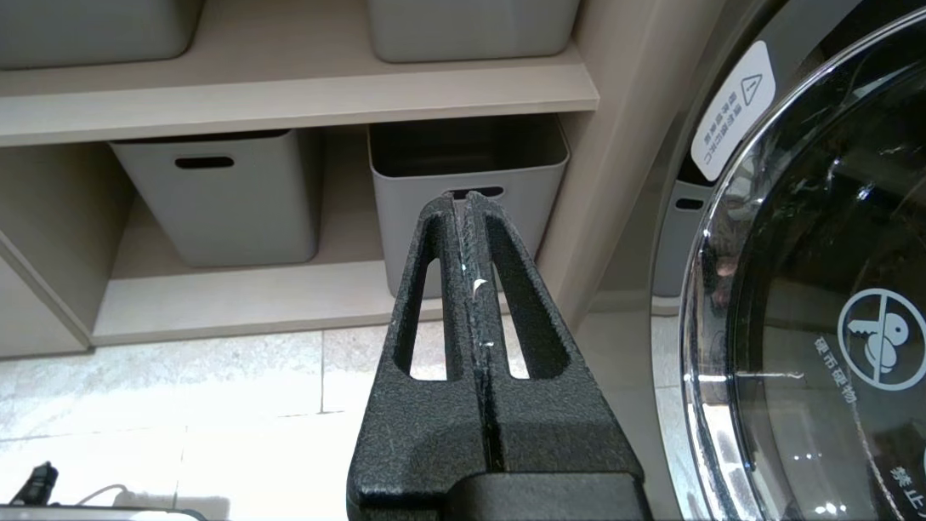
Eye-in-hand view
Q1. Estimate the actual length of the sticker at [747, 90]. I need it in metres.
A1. 0.081 m

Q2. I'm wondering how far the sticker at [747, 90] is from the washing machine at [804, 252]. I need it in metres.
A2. 0.119 m

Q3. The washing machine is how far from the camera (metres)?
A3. 0.365 m

